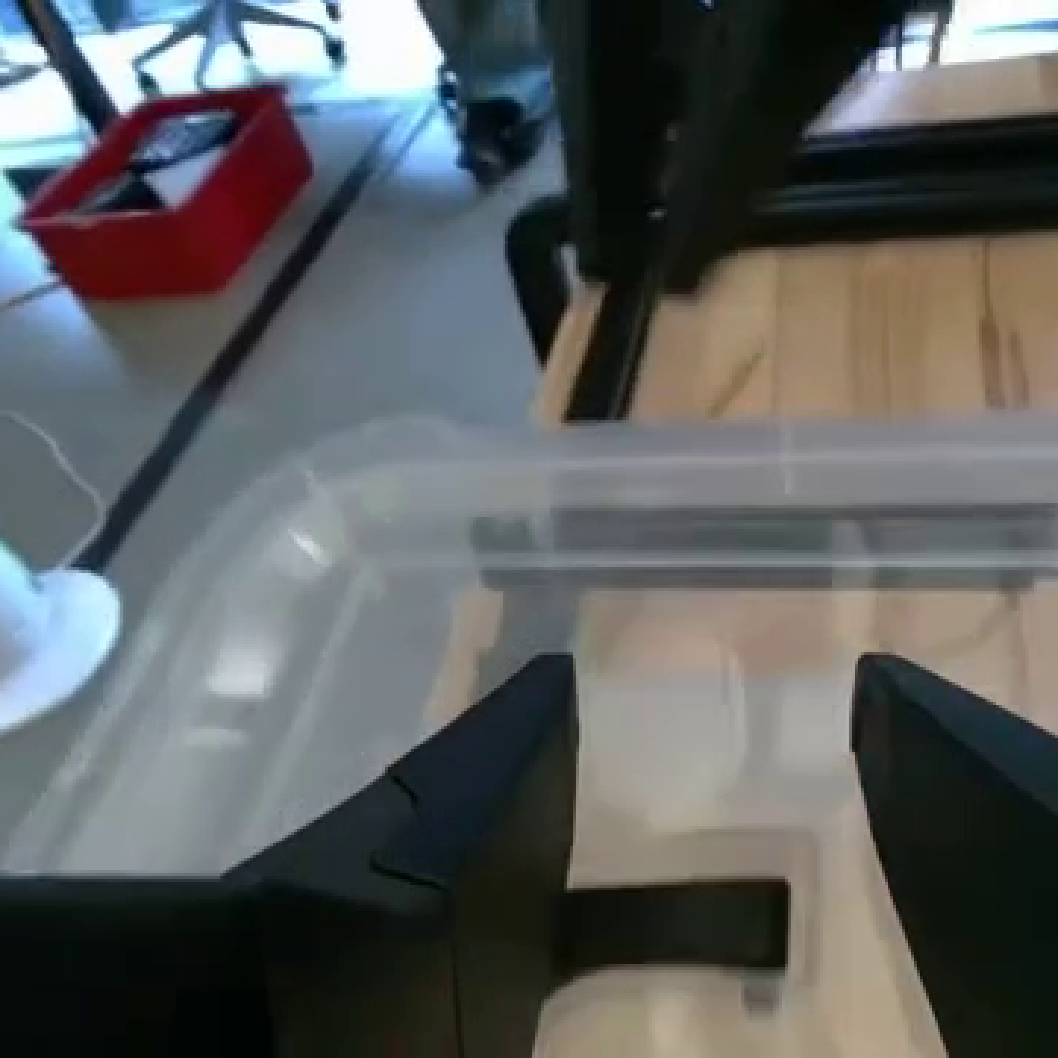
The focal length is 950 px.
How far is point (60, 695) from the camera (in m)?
1.32
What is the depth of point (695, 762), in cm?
29.4
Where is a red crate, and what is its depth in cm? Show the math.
Pixel: (142, 251)
Edges: (72, 289), (283, 103)
Apparent span = sqrt((283 - 72)^2 + (289 - 103)^2) = 281 px
True span ≈ 65.0 cm
Distance = focal length * true span / apparent span = 950 * 65.0 / 281 = 219.8 cm
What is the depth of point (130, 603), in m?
1.46
